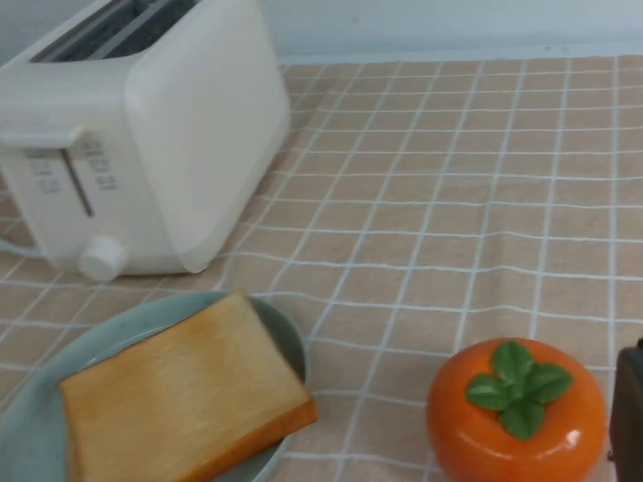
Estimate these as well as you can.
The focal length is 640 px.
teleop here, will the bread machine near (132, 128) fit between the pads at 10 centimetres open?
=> No
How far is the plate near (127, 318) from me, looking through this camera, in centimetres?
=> 44.0
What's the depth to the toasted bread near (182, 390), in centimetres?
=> 36.2
